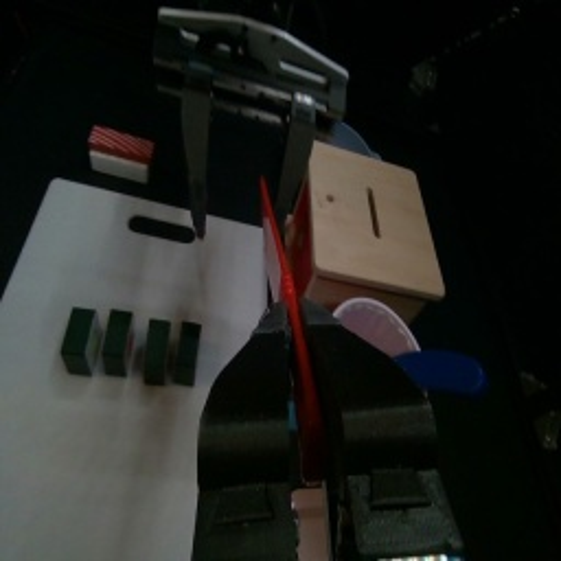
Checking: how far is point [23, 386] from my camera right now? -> approximately 31.8 centimeters
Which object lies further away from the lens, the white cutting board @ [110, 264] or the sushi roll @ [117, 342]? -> the white cutting board
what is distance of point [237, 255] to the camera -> approximately 46.6 centimeters
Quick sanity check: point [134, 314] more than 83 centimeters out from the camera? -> no
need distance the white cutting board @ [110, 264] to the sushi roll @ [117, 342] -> approximately 10.8 centimeters
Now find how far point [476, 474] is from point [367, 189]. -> approximately 29.5 centimeters
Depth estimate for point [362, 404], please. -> approximately 7.6 centimeters
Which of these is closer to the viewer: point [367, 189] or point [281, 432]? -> point [281, 432]
